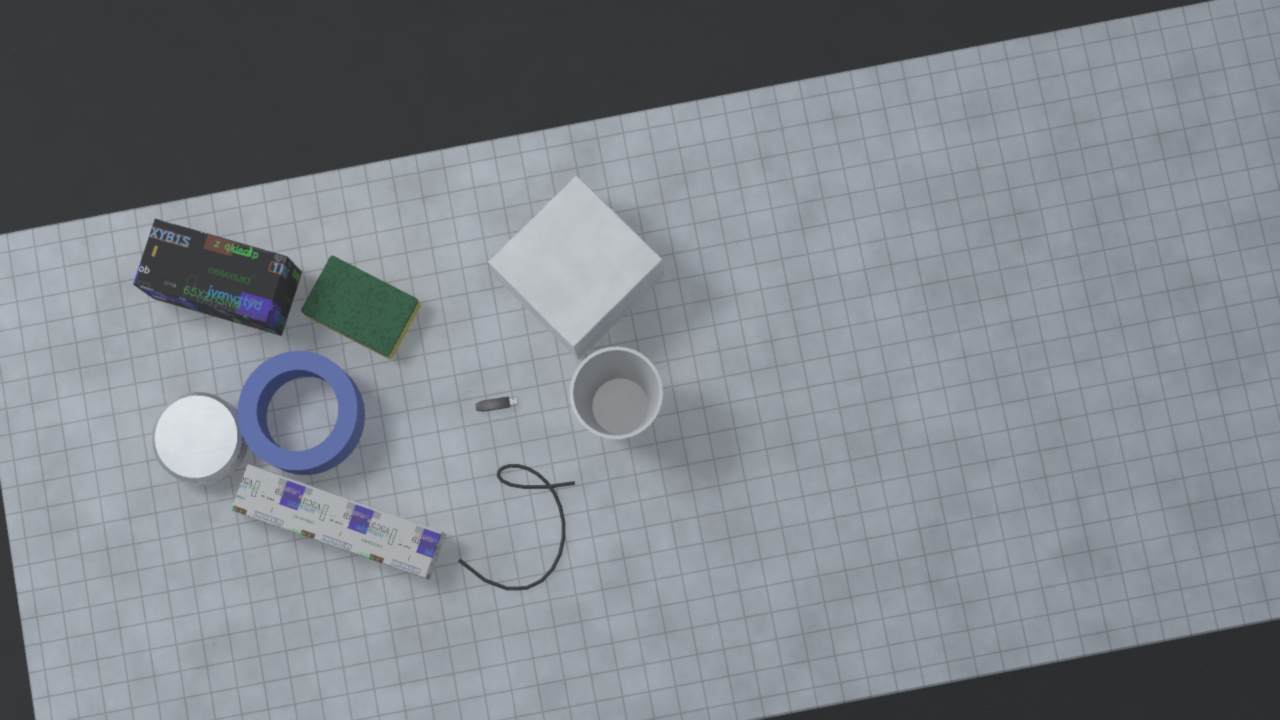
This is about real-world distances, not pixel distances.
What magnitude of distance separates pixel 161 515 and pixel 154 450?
0.218 ft

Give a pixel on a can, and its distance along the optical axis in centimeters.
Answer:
(198, 438), 205.7 centimeters

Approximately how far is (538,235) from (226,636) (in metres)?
0.475

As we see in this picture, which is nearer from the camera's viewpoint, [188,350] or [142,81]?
[188,350]

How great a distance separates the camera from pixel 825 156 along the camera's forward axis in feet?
6.939

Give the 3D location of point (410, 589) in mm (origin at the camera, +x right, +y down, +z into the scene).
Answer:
(-214, 214, 2066)

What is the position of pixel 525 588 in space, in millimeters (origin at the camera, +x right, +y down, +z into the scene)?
(-107, 213, 2059)

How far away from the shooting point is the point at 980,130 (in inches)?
83.24

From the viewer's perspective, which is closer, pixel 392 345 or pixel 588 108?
pixel 392 345

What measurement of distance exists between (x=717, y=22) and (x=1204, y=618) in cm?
111.3

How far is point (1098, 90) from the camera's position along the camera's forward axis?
2.117 meters

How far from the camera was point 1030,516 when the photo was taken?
2.059 meters

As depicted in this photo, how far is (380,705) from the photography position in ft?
6.728

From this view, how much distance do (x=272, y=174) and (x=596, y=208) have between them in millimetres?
895

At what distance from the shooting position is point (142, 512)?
6.837ft

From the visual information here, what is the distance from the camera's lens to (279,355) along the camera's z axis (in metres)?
2.053

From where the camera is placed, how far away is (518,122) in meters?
2.811
